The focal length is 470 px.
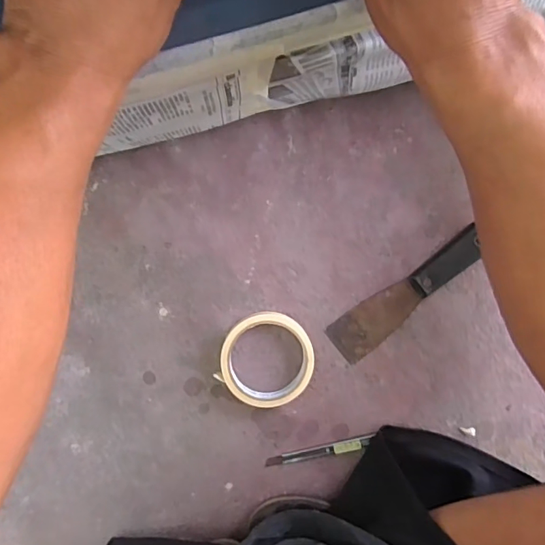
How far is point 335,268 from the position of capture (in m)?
0.486

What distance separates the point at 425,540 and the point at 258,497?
7.37 inches

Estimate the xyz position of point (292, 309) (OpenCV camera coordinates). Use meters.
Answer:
(0.021, 0.038, 0.484)

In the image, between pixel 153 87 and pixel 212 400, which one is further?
pixel 212 400

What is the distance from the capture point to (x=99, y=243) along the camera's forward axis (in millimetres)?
472

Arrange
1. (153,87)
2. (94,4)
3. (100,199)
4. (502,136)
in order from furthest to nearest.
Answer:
1. (100,199)
2. (153,87)
3. (502,136)
4. (94,4)

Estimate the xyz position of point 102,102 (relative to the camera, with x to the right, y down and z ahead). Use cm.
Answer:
(-7.5, -7.5, 20.6)

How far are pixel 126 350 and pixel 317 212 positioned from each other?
243mm

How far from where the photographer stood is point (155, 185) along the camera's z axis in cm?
47.1

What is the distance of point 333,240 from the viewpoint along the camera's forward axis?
0.484 m

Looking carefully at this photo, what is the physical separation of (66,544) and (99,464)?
0.300ft

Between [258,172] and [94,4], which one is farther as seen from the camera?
[258,172]

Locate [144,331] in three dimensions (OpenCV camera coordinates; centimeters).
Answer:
(-13.1, 6.1, 47.9)

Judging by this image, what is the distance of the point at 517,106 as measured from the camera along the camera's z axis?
21.1 cm

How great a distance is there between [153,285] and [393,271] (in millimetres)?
249

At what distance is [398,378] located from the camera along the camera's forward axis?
0.497m

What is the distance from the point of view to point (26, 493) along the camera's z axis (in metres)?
0.491

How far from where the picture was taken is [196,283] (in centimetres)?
47.8

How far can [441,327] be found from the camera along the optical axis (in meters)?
0.494

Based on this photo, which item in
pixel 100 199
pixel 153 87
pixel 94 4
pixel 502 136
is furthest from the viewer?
pixel 100 199

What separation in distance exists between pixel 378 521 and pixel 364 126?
38.5 centimetres

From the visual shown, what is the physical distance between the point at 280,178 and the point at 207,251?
10.5cm

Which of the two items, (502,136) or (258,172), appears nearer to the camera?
(502,136)
